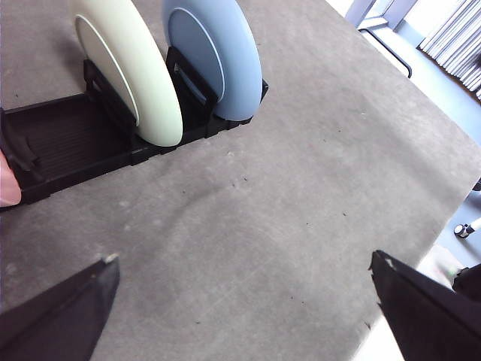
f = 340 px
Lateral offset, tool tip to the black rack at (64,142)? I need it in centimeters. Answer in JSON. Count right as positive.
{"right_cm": -22.0}
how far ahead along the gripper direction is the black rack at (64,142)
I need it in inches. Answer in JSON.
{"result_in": 11.7}
